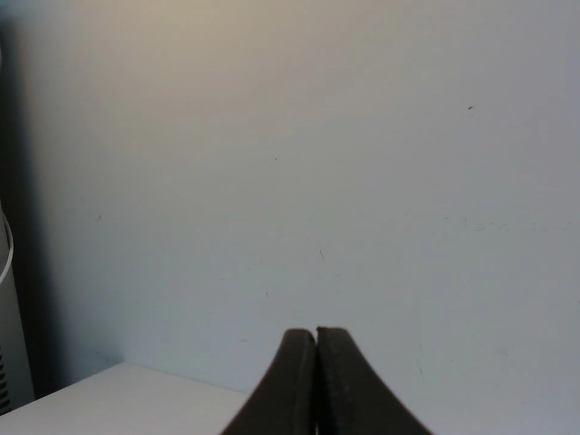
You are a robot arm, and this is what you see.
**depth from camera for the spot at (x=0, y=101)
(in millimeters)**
roughly 941 millimeters

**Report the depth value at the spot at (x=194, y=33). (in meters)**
roughly 0.689 meters

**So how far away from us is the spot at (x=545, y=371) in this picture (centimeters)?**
roughly 54.3 centimeters

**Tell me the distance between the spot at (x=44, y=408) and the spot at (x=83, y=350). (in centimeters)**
roughly 25.2 centimeters

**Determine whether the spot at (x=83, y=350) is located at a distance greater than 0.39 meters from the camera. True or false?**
true

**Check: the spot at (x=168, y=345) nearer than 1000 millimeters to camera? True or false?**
true

